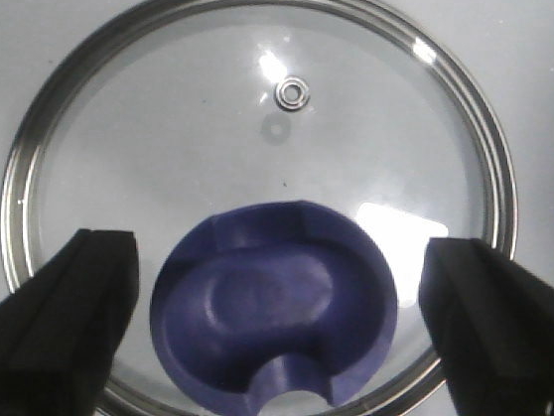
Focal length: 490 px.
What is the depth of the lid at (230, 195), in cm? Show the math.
Actual size ≈ 18.0 cm
Edge pixels: (3, 195), (512, 195)
Apparent size = 512 - 3 = 509 px
Depth = focal length · actual size / apparent size = 490 · 18.0 / 509 = 17.3 cm
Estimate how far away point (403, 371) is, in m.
0.20
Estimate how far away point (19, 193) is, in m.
0.17
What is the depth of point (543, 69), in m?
0.17
